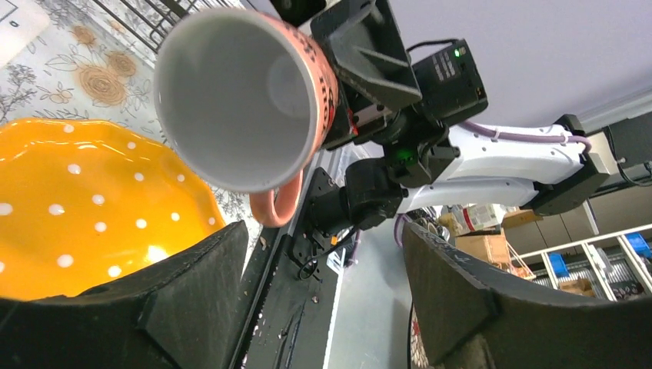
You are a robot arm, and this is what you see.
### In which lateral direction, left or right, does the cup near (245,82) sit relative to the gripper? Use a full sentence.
For alignment with the cup near (245,82), the direction of travel is left.

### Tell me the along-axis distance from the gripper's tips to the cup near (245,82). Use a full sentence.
The fingertips would draw level with the cup near (245,82) after a forward move of 0.072 m.

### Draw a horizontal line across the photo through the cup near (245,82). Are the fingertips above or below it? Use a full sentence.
The fingertips appear below the cup near (245,82) in the photo.

